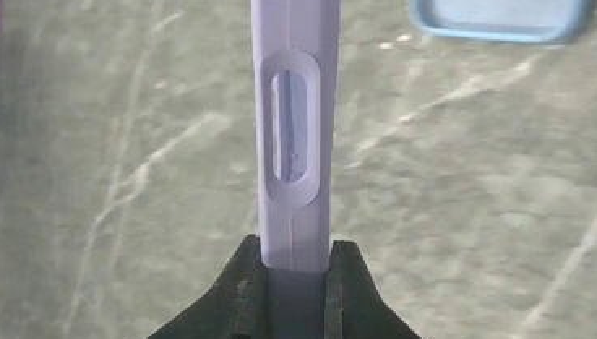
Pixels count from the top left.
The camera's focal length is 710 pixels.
- need distance the spot at pixel [263, 321] to the spot at pixel [545, 133]
I need it in cm.
- about 20.0 centimetres
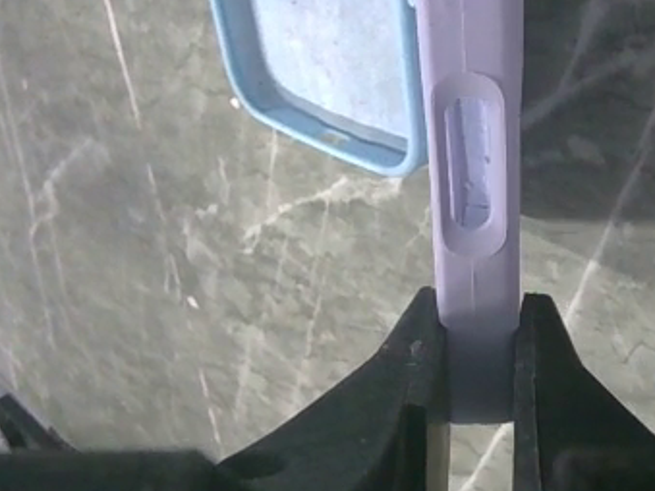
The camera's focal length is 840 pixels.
- need distance the spot at pixel [565, 372] to the spot at pixel [70, 385]
I need it in cm.
- about 53.2 centimetres
